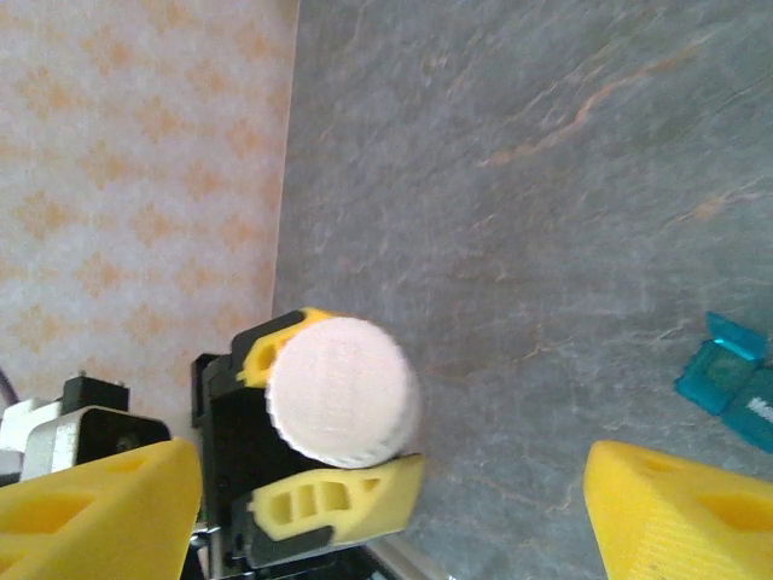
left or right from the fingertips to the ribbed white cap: Left.
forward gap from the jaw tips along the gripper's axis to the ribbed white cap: 3.6 cm.
